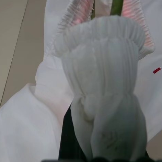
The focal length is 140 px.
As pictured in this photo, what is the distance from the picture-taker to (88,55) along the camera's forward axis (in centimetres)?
7.2

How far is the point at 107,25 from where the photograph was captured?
6.8 cm

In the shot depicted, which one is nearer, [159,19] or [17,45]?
[159,19]

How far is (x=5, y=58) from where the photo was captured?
1.054ft

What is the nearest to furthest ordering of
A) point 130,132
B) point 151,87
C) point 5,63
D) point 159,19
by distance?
point 130,132 → point 151,87 → point 159,19 → point 5,63

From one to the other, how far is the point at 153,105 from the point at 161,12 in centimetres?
18.4

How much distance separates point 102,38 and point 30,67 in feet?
0.770

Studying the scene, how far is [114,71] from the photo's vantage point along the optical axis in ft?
0.225

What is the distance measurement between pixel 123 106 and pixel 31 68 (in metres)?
0.243

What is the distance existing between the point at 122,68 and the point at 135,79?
11mm

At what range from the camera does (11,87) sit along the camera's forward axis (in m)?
0.267

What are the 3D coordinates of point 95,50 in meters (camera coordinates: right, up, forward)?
(0.008, 0.016, 0.071)

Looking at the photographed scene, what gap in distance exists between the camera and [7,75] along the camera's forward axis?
0.946 ft

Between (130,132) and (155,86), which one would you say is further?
(155,86)

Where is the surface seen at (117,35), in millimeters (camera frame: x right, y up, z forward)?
(19, 23, 69)

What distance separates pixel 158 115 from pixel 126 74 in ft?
0.409

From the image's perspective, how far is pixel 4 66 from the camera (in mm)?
307

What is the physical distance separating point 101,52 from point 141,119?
0.038m

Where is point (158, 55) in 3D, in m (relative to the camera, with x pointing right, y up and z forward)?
(0.113, 0.037, 0.197)

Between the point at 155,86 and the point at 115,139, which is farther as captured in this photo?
the point at 155,86

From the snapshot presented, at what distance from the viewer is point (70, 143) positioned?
64 mm

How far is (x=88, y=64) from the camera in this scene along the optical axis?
0.073 meters

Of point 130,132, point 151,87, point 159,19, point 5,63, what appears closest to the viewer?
point 130,132
